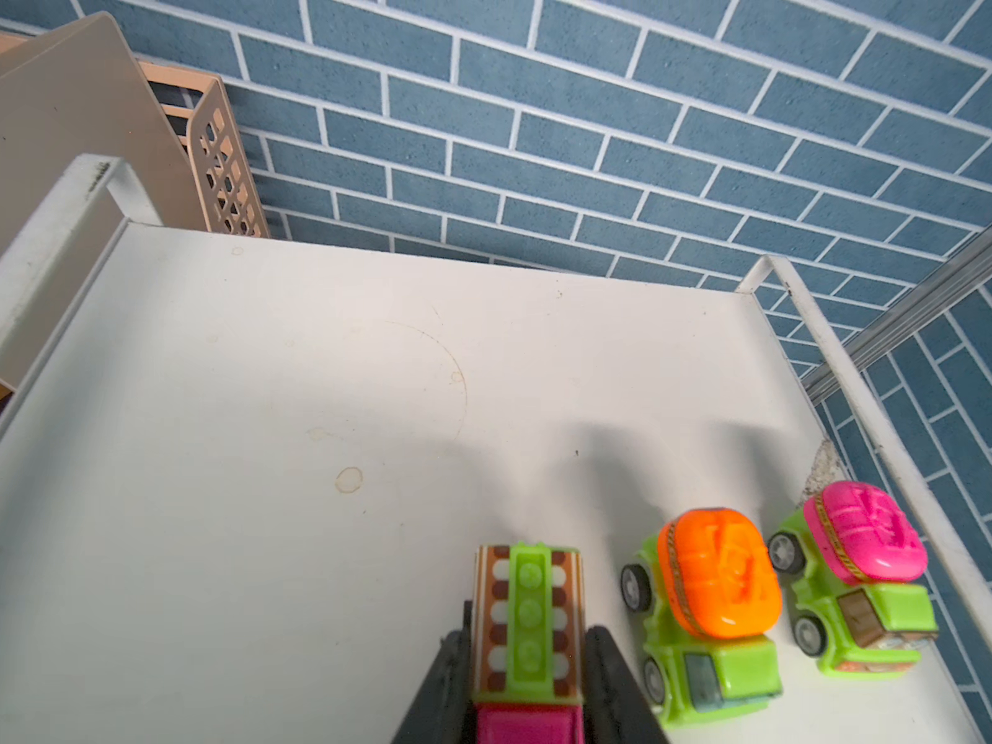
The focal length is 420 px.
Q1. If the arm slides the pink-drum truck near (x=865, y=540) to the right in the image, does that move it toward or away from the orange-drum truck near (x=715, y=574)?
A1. away from

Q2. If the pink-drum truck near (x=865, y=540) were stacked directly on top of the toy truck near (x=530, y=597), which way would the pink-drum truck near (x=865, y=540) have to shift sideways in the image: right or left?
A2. left

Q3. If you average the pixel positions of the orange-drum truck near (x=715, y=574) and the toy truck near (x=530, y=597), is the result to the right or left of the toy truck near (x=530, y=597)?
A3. right

